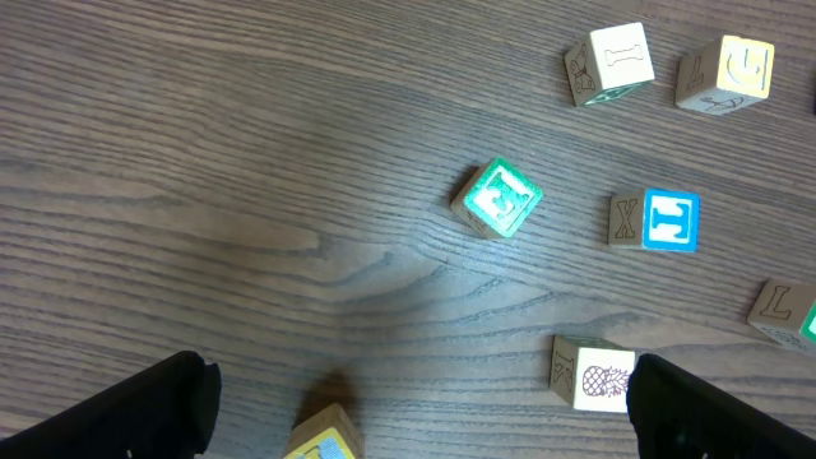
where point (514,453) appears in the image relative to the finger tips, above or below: below
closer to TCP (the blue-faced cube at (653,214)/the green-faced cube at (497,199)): the green-faced cube
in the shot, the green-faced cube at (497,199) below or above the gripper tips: above
